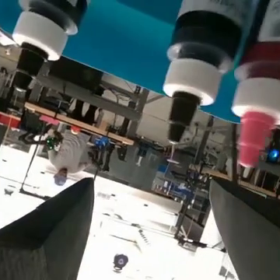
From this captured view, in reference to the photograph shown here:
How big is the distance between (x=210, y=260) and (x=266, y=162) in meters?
2.052

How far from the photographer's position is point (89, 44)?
0.243 m

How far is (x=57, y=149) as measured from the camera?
3.282 meters

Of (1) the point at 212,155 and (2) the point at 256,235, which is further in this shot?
(1) the point at 212,155

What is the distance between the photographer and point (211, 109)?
271mm

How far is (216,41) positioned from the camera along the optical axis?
116 millimetres

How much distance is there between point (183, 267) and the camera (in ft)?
13.456

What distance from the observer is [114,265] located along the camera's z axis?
3968mm

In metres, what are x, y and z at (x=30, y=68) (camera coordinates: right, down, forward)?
(-0.061, -0.039, 0.136)

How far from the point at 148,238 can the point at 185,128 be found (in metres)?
4.265

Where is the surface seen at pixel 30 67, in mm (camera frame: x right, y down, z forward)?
(-61, -40, 136)

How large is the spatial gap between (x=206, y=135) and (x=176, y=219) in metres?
1.461

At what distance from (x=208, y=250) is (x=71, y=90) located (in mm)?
3386

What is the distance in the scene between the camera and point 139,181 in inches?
162.16

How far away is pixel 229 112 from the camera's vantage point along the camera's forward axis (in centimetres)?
27.1

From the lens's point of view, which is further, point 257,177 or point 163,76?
point 257,177

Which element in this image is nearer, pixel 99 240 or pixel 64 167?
pixel 64 167
